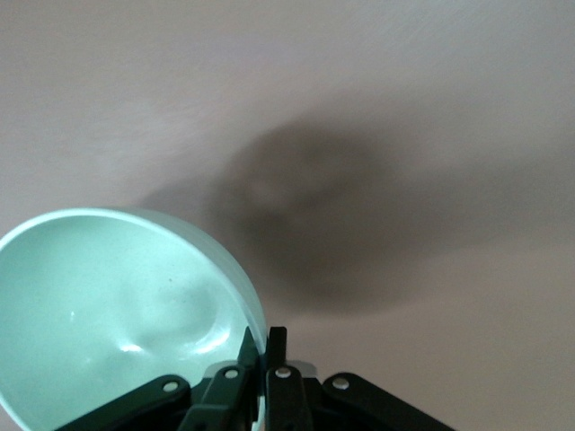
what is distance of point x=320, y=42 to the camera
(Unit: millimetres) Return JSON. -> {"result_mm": 179}
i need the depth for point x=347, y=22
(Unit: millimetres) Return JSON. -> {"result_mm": 173}
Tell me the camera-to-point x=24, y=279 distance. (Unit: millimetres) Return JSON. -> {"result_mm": 148}
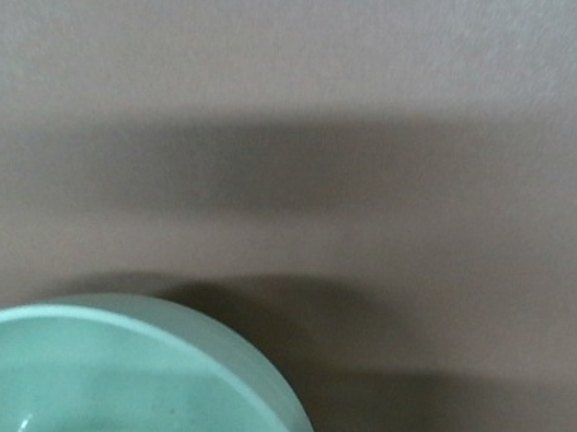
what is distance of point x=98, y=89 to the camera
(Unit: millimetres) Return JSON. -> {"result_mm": 196}
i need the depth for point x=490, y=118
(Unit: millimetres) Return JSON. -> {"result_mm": 170}
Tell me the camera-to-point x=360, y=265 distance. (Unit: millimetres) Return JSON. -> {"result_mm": 188}
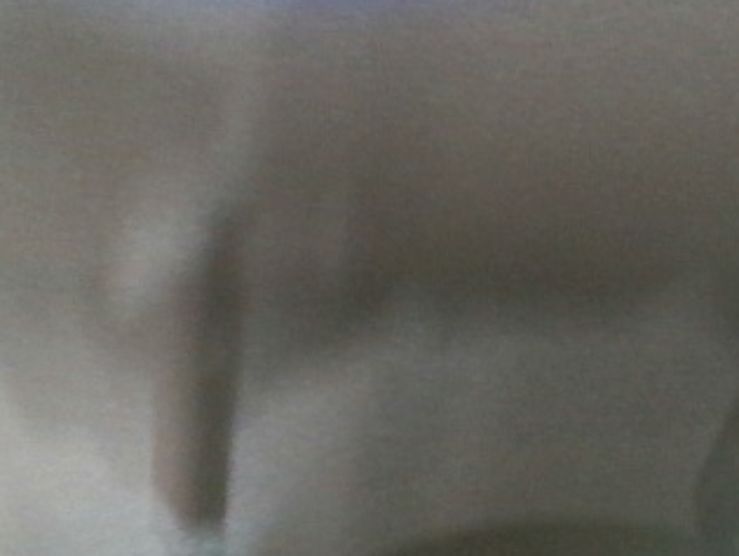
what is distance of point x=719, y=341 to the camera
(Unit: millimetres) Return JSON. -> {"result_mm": 137}
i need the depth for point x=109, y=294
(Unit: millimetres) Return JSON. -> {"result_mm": 137}
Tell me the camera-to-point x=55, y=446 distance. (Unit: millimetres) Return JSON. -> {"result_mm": 151}
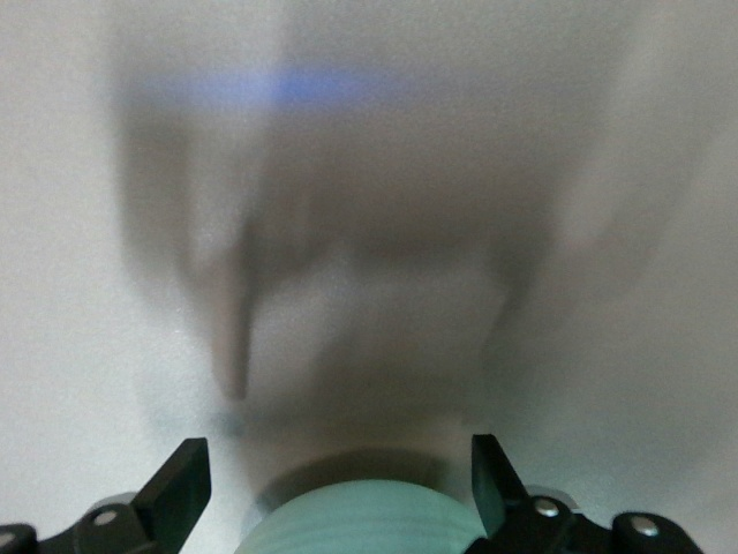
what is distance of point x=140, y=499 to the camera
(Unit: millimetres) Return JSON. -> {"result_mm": 113}
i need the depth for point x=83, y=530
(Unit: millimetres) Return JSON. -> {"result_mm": 99}
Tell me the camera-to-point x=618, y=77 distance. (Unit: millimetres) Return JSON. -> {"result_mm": 112}
